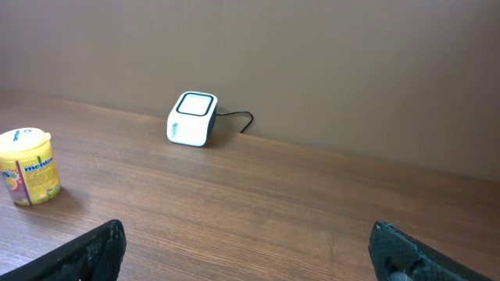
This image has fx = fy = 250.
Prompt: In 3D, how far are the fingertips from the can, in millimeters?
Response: Approximately 358 millimetres.

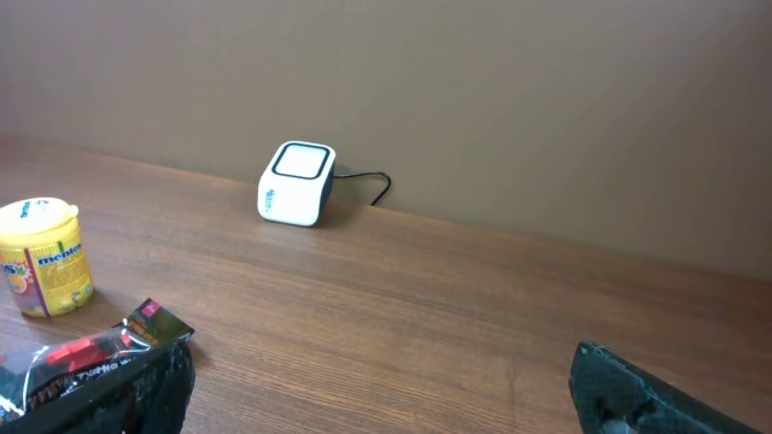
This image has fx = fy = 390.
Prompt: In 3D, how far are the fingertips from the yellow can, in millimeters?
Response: Approximately 359 millimetres.

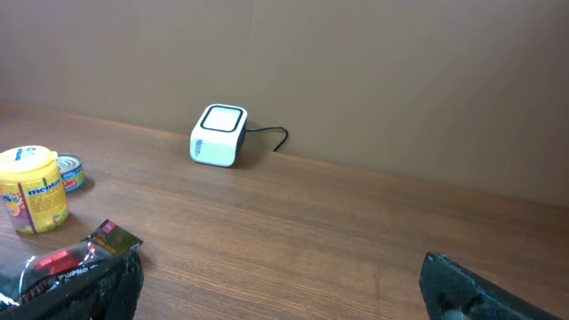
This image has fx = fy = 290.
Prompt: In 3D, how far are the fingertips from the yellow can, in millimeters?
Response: Approximately 356 millimetres.

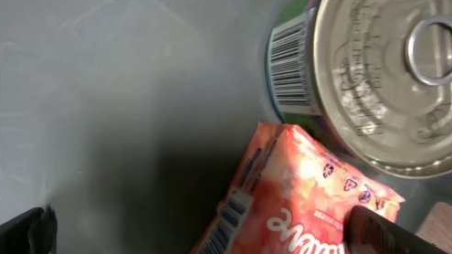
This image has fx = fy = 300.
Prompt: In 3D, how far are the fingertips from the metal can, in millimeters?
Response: Approximately 73 millimetres.

